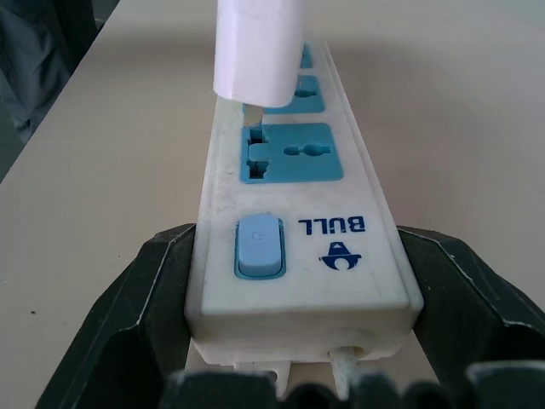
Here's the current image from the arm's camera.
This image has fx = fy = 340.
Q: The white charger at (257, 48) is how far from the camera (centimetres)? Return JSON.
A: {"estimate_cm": 8.7}
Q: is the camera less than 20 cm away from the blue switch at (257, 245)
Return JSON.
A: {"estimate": true}
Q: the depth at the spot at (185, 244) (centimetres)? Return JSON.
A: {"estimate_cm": 8.2}
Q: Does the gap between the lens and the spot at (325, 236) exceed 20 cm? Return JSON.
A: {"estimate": false}
